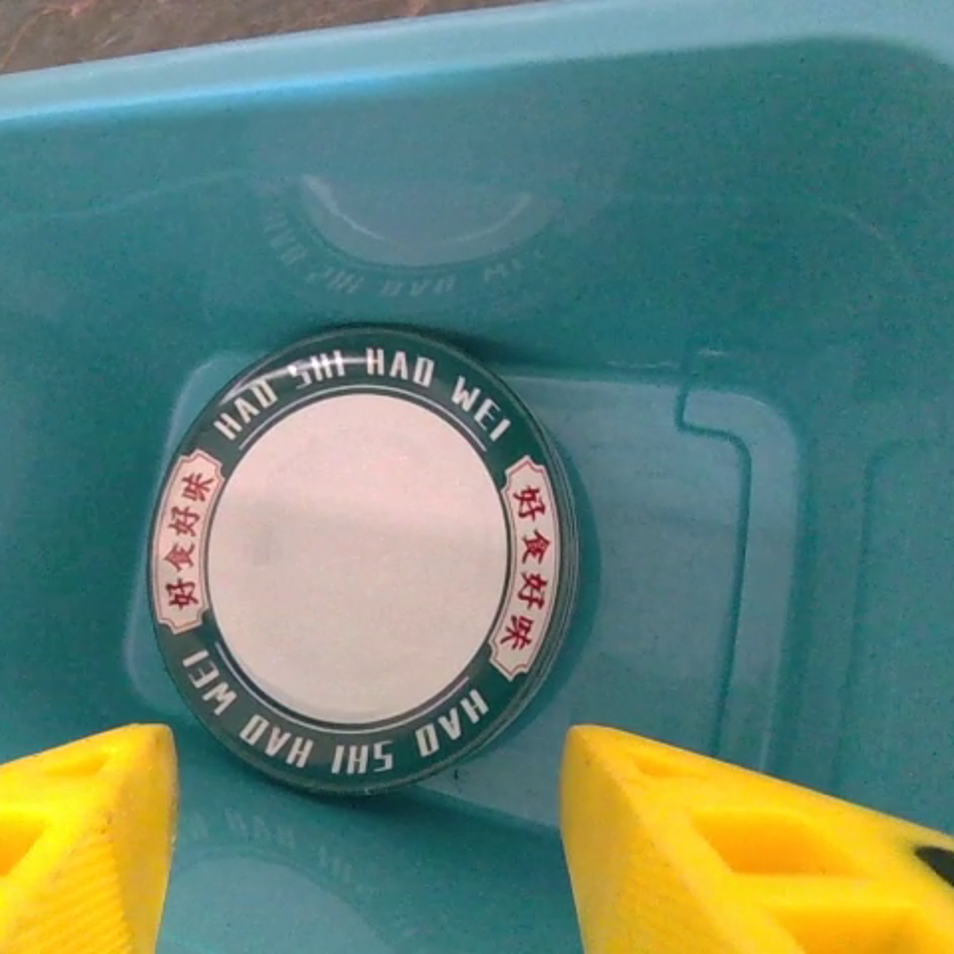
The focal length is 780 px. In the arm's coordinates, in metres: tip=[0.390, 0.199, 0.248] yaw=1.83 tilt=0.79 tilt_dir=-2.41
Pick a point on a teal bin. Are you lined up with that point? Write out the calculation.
Teal bin: pixel (720, 203)
Going straight down, the gripper lands at: (615, 690)
Offset right in the image ≈ 0.050 m
Offset up in the image ≈ 0.117 m
Image right, in the arm's axes = (cos(yaw), sin(yaw)) = (cos(1.83), sin(1.83)) = (-0.256, 0.967)
Image up, in the arm's axes = (-sin(yaw), cos(yaw)) = (-0.967, -0.256)
Move = offset right * image right + offset up * image up = 0.050 * (-0.256, 0.967) + 0.117 * (-0.967, -0.256) = (-0.126, 0.018) m
Goal = tip + move = (0.390, 0.199) + (-0.126, 0.018) = (0.264, 0.217) m
Distance to move = sqrt((-0.126)^2 + 0.018^2) = 0.127 m
Lined up (within 0.02 m)? 0.127 >= 0.02, so no
